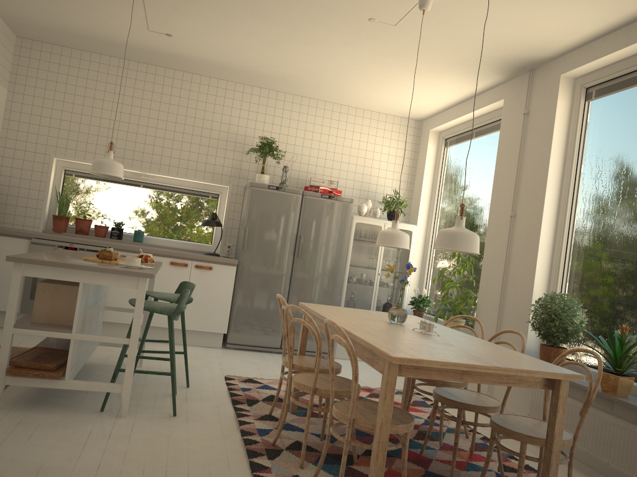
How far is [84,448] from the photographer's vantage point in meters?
2.73

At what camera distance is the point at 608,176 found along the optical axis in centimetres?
386

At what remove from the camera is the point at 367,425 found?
7.88 feet

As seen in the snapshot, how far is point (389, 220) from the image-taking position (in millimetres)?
6194

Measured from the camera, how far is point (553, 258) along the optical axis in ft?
13.9

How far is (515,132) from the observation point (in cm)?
476

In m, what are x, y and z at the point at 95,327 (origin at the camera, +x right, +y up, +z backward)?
(-1.64, -0.69, -4.05)

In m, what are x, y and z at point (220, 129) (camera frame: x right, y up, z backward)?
(-1.10, 1.18, -6.18)

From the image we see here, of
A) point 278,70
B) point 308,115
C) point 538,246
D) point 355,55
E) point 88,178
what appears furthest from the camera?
point 308,115

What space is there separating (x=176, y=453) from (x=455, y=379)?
1483 millimetres

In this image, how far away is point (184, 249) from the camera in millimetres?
6083

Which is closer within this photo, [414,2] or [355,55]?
[414,2]

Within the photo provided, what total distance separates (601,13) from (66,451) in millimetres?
4013

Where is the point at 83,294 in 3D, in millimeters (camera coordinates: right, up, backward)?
(-1397, -354, -3273)

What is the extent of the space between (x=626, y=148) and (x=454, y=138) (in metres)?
2.63

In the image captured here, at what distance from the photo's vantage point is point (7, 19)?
5.22 metres

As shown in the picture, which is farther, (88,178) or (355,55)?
(88,178)

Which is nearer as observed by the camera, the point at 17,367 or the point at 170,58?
the point at 17,367

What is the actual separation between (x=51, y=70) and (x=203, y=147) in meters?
1.72

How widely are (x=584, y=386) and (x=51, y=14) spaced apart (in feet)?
17.1

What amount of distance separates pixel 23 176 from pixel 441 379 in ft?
16.5

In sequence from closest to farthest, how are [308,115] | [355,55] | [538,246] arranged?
[538,246]
[355,55]
[308,115]

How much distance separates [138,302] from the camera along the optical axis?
3253mm
